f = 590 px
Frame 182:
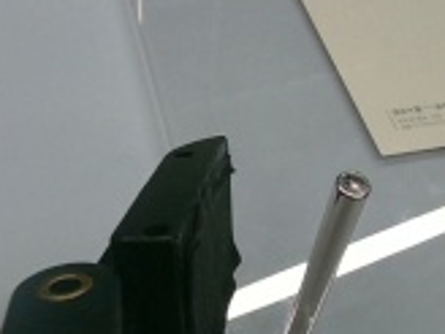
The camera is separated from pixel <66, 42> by 21.7 cm.
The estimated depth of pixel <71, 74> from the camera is 20.7 cm.
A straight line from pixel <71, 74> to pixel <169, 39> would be 3.7 cm long.
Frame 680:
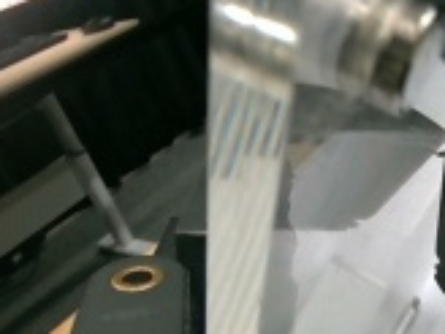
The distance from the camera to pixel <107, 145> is 258.0 cm.
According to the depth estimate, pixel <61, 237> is 242.8 cm from the camera.
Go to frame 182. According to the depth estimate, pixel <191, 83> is 20.8 cm from the camera.
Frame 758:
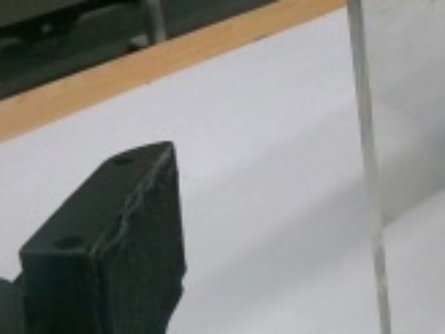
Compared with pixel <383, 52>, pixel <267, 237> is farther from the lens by 18.5 cm.
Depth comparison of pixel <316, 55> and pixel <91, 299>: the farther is pixel <316, 55>.
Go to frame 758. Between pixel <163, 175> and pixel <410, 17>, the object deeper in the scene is pixel <410, 17>.
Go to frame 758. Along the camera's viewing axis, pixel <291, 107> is 44.7 cm out.
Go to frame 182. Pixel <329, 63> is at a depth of 21.9 cm.
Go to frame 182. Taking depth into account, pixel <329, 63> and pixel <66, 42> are 9.2 cm apart.
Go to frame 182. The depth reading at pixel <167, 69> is 21.1 cm.
